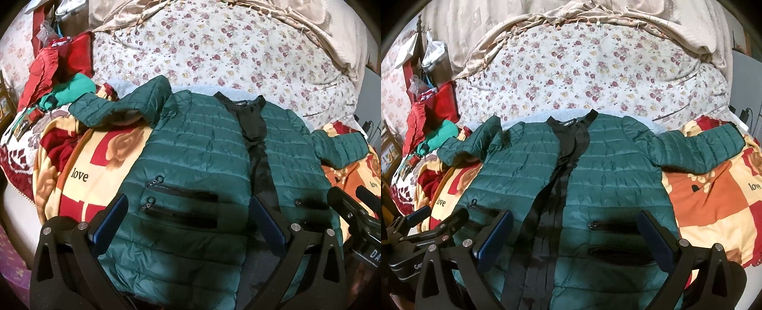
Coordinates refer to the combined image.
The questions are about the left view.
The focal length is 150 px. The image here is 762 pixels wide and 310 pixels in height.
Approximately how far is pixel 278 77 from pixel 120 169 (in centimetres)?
66.0

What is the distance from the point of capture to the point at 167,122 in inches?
12.85

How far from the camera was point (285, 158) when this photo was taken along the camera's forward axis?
0.941ft

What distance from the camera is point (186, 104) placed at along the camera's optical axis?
1.376ft

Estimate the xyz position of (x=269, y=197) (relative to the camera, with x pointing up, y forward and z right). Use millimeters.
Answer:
(-69, 218, 138)

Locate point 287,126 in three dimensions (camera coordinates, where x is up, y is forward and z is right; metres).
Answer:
(0.092, 0.369, 0.299)

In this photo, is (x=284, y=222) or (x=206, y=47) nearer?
(x=284, y=222)

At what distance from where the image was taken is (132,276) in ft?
0.455

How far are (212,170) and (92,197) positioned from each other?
232 mm

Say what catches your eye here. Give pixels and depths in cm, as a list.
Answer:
- dark green quilted puffer jacket (195, 152): 27.8 cm
- patchwork blanket (78, 164): 27.7 cm

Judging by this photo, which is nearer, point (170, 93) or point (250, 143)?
point (250, 143)

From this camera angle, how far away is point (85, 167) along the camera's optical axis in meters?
0.271

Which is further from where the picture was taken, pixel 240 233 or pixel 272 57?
pixel 272 57

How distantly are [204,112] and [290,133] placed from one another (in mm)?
260

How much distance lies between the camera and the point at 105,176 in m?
0.262

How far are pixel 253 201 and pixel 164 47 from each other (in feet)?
2.142

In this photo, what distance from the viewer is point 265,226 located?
3.17 inches

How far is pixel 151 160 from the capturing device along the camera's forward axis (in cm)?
25.6
